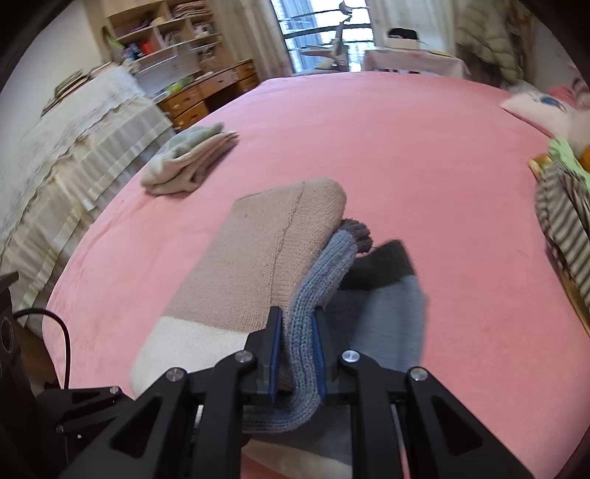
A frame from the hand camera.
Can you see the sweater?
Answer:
yes
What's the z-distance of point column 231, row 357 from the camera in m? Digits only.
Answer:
0.076
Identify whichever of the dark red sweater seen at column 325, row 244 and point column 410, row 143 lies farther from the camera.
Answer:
no dark red sweater visible
